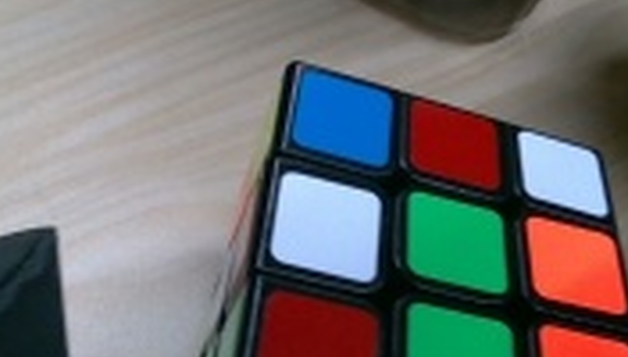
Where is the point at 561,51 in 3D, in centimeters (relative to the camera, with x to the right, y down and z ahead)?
(7.8, -3.9, 24.9)

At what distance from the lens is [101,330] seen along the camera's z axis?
0.500ft

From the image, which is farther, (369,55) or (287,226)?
(369,55)

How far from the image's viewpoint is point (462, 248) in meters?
0.114

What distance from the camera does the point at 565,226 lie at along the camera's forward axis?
0.414 ft

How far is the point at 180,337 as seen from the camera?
0.511 feet

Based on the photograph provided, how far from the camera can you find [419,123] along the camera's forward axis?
13.5 centimetres

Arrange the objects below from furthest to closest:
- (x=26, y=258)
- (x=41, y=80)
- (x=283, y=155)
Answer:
(x=41, y=80), (x=283, y=155), (x=26, y=258)

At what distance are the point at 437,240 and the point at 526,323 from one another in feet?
0.057

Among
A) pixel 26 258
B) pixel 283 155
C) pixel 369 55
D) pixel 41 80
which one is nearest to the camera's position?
pixel 26 258

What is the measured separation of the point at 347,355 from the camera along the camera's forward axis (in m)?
0.090

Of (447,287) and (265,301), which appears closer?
(265,301)

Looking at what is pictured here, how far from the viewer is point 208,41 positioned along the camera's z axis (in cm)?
21.5

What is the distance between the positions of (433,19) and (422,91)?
25 mm

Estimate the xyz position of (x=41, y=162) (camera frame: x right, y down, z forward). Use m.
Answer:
(-0.063, -0.004, 0.176)

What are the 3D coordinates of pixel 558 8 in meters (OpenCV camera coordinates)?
(0.081, -0.056, 0.265)

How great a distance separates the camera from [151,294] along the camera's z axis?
0.526 feet

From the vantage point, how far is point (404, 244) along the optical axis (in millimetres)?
112

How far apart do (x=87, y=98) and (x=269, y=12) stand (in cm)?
6.4

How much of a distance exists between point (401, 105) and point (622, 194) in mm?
106

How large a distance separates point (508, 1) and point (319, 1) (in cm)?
5.5
